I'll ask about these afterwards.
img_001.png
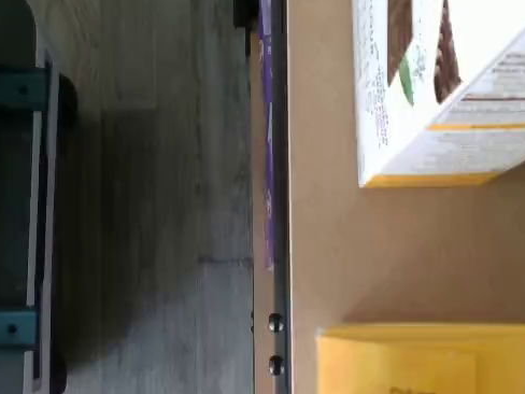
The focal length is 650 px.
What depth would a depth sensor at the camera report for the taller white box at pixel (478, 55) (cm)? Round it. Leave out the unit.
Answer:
14
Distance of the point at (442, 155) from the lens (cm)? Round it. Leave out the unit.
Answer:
22
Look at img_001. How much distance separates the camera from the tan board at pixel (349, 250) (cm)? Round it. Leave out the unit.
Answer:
27
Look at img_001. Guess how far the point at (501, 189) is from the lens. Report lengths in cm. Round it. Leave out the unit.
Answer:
28
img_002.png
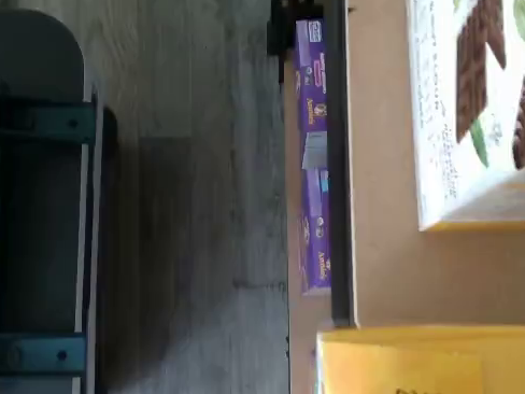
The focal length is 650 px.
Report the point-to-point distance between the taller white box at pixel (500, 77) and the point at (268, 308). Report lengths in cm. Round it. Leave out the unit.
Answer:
84
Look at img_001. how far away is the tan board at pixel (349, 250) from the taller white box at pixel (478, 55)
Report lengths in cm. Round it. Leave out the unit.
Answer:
14
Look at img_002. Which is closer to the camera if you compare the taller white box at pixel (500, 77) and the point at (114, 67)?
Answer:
taller white box at pixel (500, 77)
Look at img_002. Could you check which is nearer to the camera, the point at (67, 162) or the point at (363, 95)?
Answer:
point at (363, 95)
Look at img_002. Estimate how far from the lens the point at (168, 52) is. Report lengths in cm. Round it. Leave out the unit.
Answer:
108
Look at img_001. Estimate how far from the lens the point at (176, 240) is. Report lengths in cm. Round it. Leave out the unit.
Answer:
99
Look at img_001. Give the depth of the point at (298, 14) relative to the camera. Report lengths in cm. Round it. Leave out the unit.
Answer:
29
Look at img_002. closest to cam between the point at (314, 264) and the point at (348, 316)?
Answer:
point at (348, 316)
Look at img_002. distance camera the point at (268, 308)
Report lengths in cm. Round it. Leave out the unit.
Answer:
100
